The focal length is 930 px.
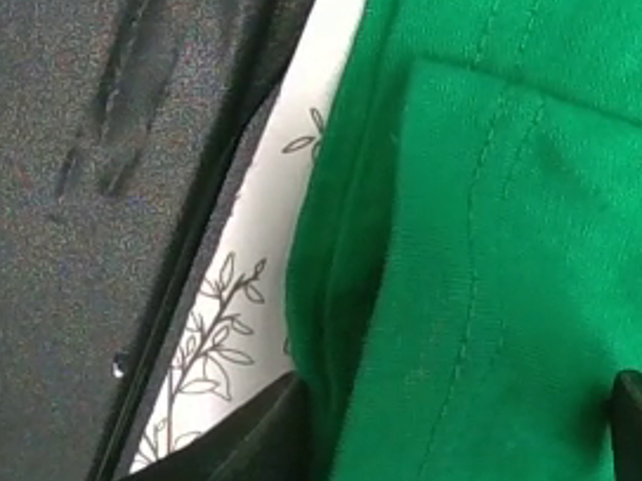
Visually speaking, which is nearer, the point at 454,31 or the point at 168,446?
the point at 454,31

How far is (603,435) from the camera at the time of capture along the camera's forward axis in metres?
0.143

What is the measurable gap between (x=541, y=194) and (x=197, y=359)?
61 mm

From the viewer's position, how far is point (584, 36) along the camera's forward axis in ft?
0.438

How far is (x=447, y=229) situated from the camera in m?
0.136

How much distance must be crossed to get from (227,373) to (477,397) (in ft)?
0.134

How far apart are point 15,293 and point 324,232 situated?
49 millimetres

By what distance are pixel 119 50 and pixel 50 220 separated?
0.028 meters

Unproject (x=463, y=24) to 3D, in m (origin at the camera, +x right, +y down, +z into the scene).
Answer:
(0.021, -0.031, 0.135)

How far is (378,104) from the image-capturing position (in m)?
0.136

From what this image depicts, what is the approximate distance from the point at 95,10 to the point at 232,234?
0.038 meters

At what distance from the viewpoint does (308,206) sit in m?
0.143

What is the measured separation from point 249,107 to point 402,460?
0.057 meters

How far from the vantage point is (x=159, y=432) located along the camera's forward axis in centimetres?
15.6

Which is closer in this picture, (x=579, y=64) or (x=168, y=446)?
(x=579, y=64)

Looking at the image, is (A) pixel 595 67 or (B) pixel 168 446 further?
(B) pixel 168 446

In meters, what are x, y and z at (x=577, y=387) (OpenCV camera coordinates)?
(0.040, 0.023, 0.141)

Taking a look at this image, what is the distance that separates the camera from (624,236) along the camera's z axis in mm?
138

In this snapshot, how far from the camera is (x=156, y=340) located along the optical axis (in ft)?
0.501

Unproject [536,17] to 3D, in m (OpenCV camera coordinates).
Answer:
(0.032, -0.033, 0.134)

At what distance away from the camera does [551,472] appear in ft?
0.470
